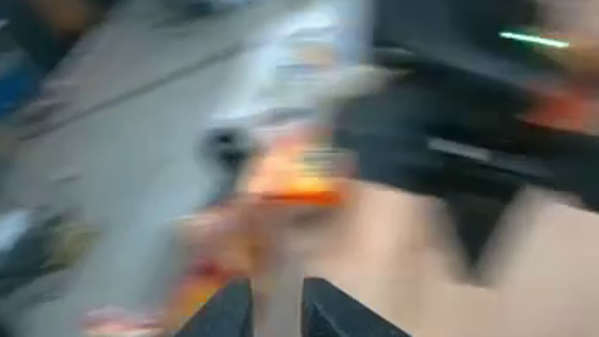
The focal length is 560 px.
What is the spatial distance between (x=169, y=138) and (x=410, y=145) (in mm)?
3151

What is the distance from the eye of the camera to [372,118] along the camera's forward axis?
0.817ft

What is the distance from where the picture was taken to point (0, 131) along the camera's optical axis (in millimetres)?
4319

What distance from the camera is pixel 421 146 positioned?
23.6 cm

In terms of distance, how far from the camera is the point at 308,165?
548 millimetres

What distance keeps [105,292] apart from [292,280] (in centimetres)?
215.1

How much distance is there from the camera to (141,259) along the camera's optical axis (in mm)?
2426

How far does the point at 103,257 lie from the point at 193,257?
237.9 cm

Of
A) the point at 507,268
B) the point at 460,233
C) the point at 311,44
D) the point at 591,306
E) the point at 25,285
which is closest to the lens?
the point at 460,233

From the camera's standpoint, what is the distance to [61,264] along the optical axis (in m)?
2.83

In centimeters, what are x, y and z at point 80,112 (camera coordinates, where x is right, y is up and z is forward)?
(-191.5, 49.6, 474.6)

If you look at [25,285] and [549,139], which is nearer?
[549,139]

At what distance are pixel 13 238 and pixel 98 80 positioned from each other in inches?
94.75

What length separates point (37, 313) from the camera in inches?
101.50

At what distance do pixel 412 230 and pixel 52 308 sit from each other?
250.2cm

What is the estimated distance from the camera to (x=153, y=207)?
272.4 cm

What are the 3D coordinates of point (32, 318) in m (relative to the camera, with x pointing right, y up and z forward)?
(-1.307, -0.733, 2.566)

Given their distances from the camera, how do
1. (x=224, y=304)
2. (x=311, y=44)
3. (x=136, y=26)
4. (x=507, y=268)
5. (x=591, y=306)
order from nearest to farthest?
1. (x=224, y=304)
2. (x=591, y=306)
3. (x=507, y=268)
4. (x=311, y=44)
5. (x=136, y=26)

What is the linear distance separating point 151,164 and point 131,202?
1.018 ft

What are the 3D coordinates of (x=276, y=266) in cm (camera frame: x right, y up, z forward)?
(-1.9, -7.8, 44.4)

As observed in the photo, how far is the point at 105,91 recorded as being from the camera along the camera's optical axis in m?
4.77

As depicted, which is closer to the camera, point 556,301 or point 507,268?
point 556,301

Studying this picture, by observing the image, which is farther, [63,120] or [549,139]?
[63,120]
